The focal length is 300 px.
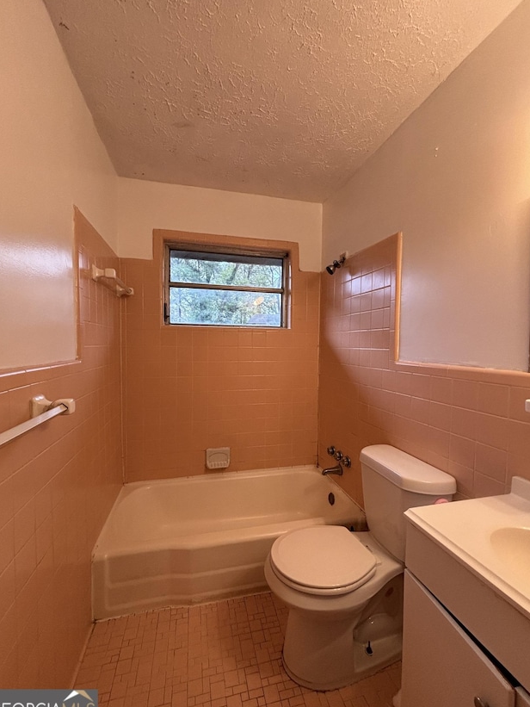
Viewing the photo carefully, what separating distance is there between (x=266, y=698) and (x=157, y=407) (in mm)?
1524

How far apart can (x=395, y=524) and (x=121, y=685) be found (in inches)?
48.3

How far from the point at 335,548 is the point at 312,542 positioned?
10 centimetres

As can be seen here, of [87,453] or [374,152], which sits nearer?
[87,453]

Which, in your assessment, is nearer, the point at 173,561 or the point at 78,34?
the point at 78,34

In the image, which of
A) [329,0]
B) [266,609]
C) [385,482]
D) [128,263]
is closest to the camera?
[329,0]

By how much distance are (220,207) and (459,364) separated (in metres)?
1.80

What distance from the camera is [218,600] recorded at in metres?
1.51

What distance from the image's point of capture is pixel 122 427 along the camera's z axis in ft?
6.49

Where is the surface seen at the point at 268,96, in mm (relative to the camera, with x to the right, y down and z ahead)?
(12, -1093, 1279)

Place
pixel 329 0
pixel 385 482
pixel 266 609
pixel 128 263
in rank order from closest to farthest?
1. pixel 329 0
2. pixel 385 482
3. pixel 266 609
4. pixel 128 263

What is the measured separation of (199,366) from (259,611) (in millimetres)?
1432

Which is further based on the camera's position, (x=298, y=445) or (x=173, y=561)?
(x=298, y=445)

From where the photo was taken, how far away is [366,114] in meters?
1.38

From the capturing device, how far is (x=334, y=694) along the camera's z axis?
1.11 m

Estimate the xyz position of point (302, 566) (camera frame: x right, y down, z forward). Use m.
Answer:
(0.15, 0.84, 1.15)

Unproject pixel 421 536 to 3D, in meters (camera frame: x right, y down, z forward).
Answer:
(0.42, 0.49, 0.78)

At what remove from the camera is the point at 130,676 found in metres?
1.14

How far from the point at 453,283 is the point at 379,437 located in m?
0.83

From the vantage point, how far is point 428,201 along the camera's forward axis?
1.28 metres

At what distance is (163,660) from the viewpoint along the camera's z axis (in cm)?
120

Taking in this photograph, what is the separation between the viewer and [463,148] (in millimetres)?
1123

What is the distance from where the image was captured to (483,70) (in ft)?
3.44
